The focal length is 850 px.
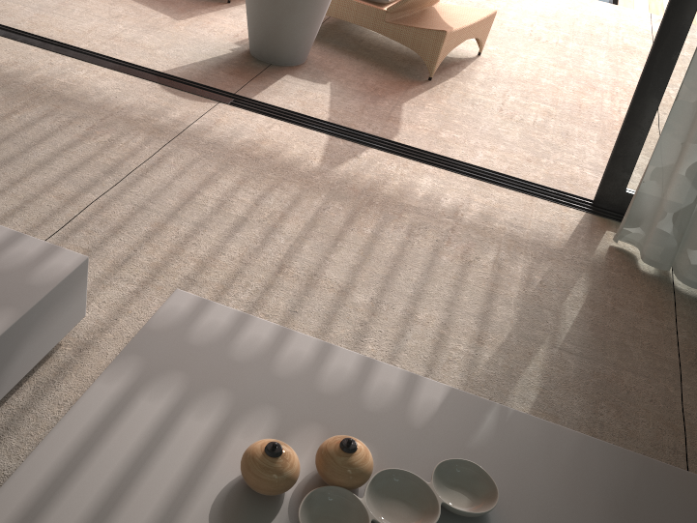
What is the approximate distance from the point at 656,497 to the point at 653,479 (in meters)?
0.05

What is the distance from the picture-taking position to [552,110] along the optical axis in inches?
179

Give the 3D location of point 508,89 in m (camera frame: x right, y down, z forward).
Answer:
(0.88, -0.95, 4.70)

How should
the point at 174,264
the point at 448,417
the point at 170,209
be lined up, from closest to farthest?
the point at 448,417, the point at 174,264, the point at 170,209

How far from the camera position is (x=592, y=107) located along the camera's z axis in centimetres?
470

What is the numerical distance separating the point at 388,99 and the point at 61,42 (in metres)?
1.66

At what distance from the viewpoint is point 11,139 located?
3.18 metres

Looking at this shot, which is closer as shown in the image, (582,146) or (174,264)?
(174,264)

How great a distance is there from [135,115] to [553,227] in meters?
1.78

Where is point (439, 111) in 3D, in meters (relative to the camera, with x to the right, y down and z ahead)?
(0.45, -0.75, 4.25)

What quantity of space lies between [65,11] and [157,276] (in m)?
2.48

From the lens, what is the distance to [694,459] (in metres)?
2.45

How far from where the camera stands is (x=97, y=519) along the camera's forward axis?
160 cm

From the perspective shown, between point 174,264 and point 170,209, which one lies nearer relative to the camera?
point 174,264

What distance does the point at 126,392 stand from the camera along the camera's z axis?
1.87 m

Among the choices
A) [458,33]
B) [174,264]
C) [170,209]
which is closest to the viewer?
[174,264]

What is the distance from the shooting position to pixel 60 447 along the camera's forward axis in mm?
1717

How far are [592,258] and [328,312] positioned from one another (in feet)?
3.79

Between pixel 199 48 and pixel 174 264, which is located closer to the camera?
pixel 174 264

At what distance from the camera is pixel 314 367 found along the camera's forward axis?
2.07 m

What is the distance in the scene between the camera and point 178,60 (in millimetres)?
4184

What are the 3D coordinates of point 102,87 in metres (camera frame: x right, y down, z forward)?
(-1.10, -0.77, 3.71)

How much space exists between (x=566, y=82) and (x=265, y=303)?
3.01 meters
